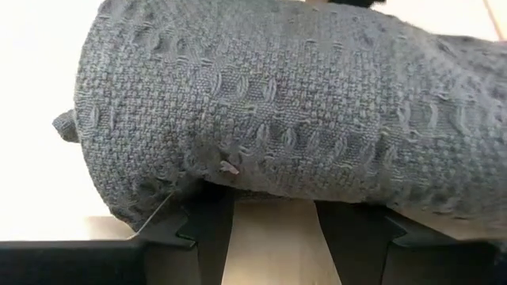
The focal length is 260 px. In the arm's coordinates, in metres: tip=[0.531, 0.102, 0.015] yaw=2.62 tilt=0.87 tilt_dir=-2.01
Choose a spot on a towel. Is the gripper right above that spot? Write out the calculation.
Towel: pixel (286, 119)
Spot straight below the gripper: (277, 187)
Gap right in the image ≈ 0.003 m
Gap up in the image ≈ 0.002 m
Image right, in the arm's axes = (cos(yaw), sin(yaw)) = (cos(2.62), sin(2.62)) = (-0.867, 0.498)
Image up, in the arm's axes = (-sin(yaw), cos(yaw)) = (-0.498, -0.867)
Move = gap right · image right + gap up · image up = 0.003 · (-0.867, 0.498) + 0.002 · (-0.498, -0.867) = (-0.004, 0.000) m
Target = tip + move = (0.531, 0.102) + (-0.004, 0.000) = (0.527, 0.102) m
Distance to move = √((-0.004)² + 0.000²) = 0.004 m
Lined up (within 0.02 m)? 0.004 < 0.02, so yes
